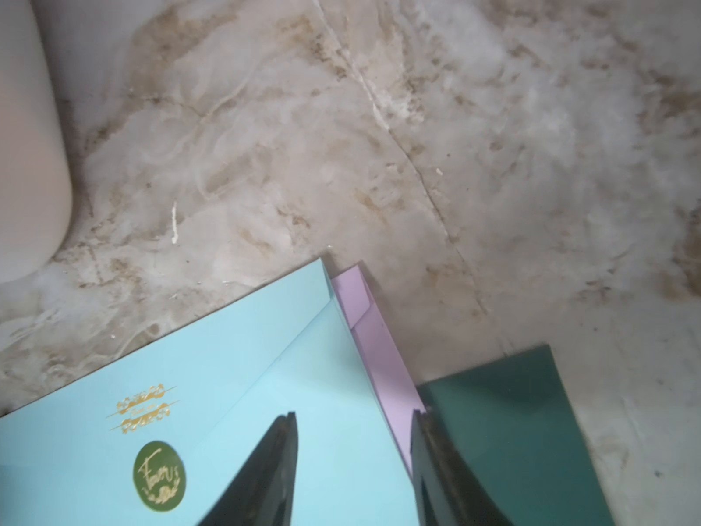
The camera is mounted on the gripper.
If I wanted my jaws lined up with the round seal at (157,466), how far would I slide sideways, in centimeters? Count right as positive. -10.1
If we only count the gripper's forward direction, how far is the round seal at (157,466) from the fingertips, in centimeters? 2.8
